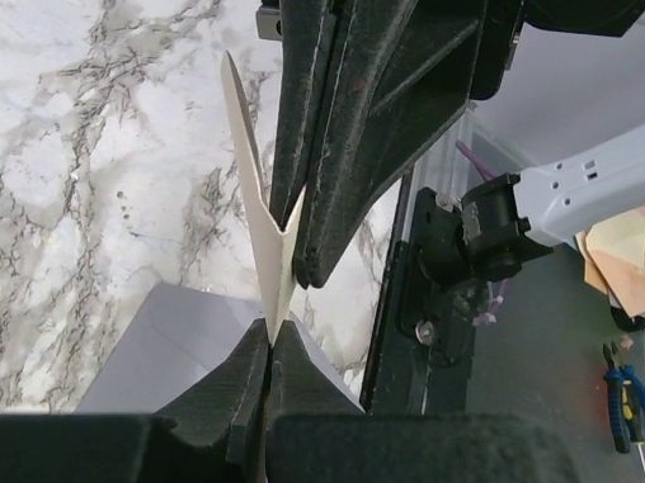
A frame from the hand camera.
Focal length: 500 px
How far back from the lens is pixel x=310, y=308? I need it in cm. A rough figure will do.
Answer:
Depth: 48 cm.
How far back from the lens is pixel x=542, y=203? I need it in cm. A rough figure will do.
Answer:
Depth: 44 cm.
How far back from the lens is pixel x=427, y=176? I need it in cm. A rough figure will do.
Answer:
Depth: 65 cm.
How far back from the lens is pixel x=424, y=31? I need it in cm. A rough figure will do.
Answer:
Depth: 13 cm.
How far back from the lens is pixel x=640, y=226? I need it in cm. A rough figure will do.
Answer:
Depth: 83 cm.
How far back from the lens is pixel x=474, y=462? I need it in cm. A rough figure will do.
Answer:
Depth: 3 cm.
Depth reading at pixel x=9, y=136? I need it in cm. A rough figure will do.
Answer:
I'd estimate 37 cm.
